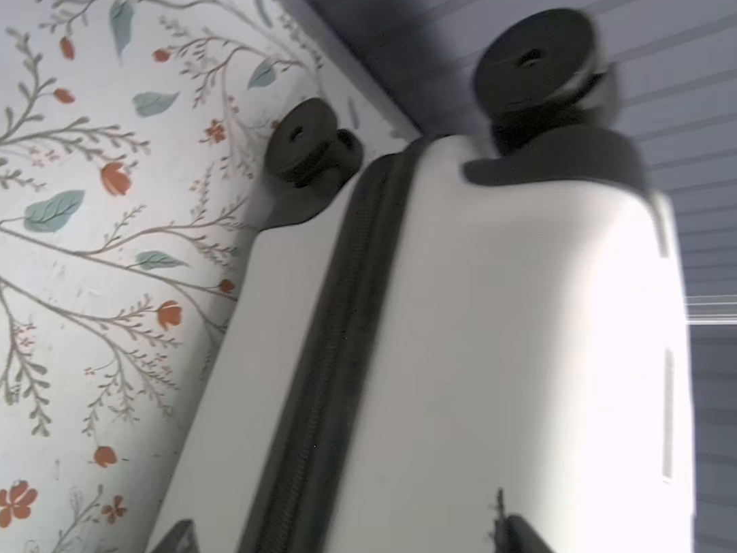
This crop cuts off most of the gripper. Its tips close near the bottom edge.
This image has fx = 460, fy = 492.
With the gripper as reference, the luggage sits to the right.
